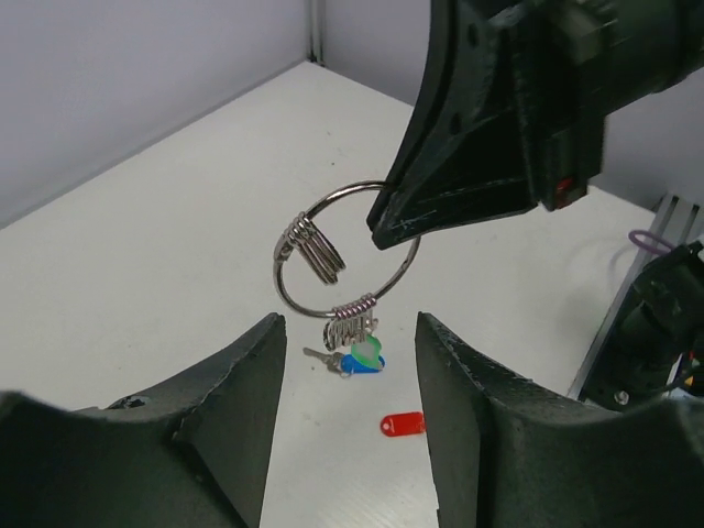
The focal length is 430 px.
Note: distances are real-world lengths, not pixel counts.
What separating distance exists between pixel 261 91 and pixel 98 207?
0.372 meters

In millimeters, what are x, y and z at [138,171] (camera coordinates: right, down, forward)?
(-336, -152, 670)

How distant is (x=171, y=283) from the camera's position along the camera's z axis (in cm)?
54.0

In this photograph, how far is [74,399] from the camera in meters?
0.446

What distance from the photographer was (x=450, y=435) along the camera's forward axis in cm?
9.3

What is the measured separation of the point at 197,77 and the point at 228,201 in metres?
0.277

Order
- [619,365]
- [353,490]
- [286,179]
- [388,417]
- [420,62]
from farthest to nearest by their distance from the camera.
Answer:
[420,62] → [286,179] → [619,365] → [388,417] → [353,490]

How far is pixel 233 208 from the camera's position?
624mm

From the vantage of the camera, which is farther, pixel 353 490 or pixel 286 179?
pixel 286 179

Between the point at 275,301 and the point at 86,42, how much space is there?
44.7 cm

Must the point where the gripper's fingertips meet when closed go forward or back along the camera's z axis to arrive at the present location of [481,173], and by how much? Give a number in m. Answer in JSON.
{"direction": "forward", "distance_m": 0.042}

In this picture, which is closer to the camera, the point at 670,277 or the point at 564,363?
the point at 670,277

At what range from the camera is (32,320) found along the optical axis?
50.2cm

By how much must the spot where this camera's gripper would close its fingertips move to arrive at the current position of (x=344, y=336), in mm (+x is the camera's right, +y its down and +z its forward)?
(-5, 22, 107)

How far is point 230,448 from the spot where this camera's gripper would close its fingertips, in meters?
0.075

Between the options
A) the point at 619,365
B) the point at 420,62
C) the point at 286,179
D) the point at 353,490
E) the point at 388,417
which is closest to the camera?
the point at 353,490

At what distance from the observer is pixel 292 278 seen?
548 mm

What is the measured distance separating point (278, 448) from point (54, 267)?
1.251 ft

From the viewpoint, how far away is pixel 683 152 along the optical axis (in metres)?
0.620

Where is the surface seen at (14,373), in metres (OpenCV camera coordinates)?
(-0.366, 0.114, 0.462)

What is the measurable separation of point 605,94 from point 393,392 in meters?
0.371

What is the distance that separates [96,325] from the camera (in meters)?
0.501

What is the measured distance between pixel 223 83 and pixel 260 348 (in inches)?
31.93

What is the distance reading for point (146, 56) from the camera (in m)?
0.658

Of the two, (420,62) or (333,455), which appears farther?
(420,62)

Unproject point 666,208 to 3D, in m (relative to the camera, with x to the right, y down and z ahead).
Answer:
(0.475, -0.091, 0.646)

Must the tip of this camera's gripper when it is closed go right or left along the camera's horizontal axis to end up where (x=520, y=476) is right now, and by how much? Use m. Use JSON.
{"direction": "right", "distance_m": 0.022}
